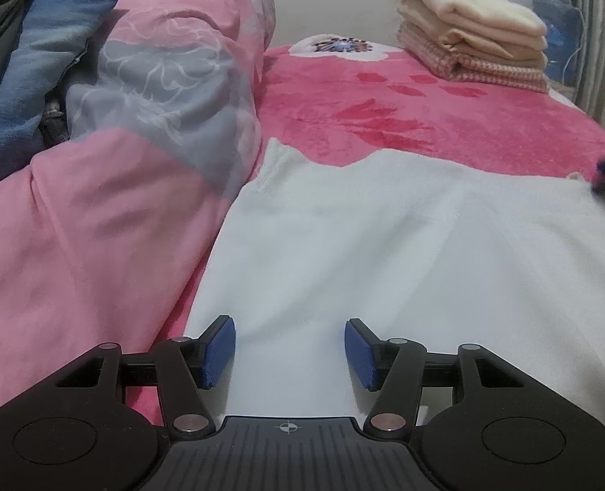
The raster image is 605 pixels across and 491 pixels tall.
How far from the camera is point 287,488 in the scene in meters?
0.045

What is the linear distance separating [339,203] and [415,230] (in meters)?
0.051

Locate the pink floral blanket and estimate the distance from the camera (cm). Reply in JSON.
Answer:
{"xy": [444, 120], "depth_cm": 34.4}

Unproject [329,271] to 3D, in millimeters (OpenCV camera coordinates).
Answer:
(14, 13, 176)

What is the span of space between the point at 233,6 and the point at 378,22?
3.577ft

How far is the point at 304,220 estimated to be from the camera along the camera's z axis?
7.91 inches

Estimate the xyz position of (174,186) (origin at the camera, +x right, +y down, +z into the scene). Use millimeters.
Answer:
(-76, -35, 186)

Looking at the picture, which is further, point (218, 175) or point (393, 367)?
point (218, 175)

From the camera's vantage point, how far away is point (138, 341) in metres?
0.146

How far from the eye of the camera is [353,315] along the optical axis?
162mm

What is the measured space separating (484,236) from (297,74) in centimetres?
40.1

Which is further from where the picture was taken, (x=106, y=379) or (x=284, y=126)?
(x=284, y=126)

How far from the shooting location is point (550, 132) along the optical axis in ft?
1.070

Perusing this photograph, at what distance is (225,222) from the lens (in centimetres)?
20.4

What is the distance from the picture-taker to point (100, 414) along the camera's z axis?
0.184ft

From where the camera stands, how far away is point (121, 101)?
177 millimetres

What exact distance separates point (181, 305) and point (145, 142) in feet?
0.318

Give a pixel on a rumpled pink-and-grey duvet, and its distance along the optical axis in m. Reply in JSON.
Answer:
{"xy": [146, 102], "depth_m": 0.200}

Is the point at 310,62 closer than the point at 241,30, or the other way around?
the point at 241,30
